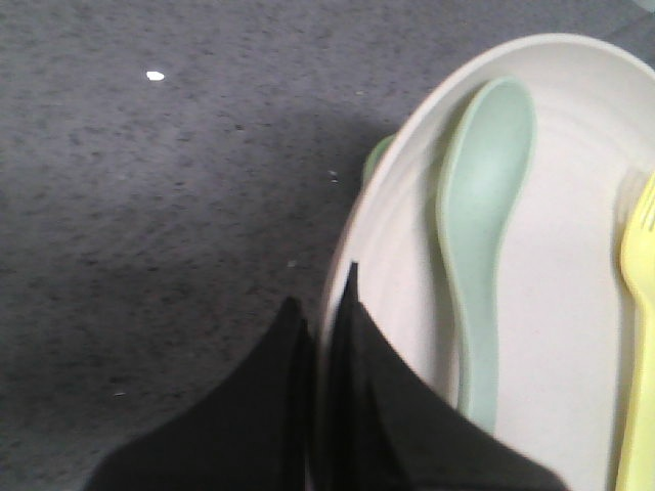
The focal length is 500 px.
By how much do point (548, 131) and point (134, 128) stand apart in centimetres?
18.3

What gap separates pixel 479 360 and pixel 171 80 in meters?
0.20

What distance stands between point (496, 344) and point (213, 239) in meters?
0.14

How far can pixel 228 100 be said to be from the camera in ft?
0.90

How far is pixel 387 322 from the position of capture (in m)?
0.15

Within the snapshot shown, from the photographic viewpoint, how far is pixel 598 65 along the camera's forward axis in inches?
6.84

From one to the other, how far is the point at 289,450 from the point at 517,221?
142mm

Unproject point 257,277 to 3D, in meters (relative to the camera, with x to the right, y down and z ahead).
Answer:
(-0.036, 0.028, 0.253)

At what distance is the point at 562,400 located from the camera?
18.7cm

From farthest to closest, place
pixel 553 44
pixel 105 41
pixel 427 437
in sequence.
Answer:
1. pixel 105 41
2. pixel 553 44
3. pixel 427 437

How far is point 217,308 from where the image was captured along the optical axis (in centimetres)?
23.8

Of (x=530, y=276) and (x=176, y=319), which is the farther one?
(x=176, y=319)

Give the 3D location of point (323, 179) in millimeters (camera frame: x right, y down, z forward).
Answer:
(-3, -25, 293)

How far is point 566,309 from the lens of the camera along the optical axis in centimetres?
19.3

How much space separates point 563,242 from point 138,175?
18.7 centimetres

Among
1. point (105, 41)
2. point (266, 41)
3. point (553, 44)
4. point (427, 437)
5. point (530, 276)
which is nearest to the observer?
point (427, 437)

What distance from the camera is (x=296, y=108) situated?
296 millimetres

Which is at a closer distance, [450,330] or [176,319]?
[450,330]

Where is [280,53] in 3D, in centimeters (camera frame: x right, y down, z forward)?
(-2.8, -10.1, 30.2)

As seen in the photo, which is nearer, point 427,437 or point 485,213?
point 427,437

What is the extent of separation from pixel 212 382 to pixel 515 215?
148 mm

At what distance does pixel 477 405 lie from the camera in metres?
0.16

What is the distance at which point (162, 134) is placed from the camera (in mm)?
248
